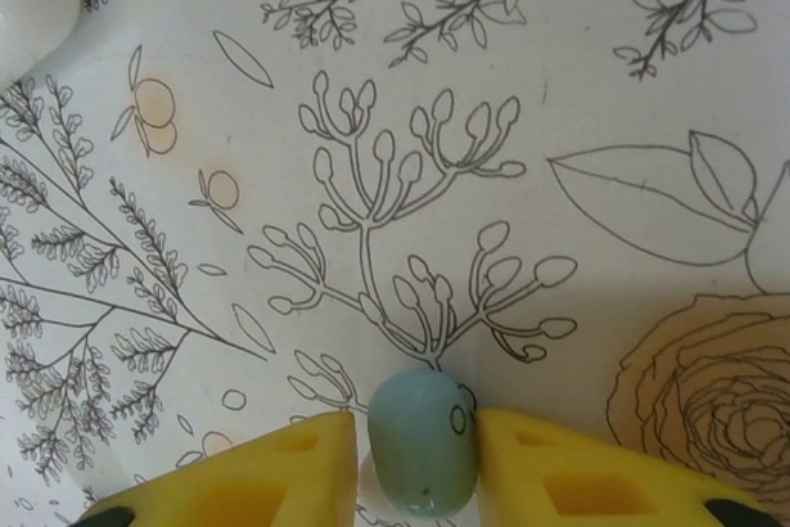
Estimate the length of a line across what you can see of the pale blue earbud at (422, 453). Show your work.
Physical size ≈ 2.3 cm
Edges: (422, 366), (422, 517)
Size in pixels = 517 - 366 = 151 px
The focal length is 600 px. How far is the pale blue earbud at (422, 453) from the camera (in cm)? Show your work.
Distance from the camera = focal length * physical size / size in pixels = 600 * 2.3 / 151 = 9.1 cm
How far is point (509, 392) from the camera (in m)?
0.091
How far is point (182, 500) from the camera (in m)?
0.065
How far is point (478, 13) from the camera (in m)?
0.080
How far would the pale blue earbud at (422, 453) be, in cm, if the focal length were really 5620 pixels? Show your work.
Distance from the camera = focal length * physical size / size in pixels = 5620 * 2.3 / 151 = 85.6 cm
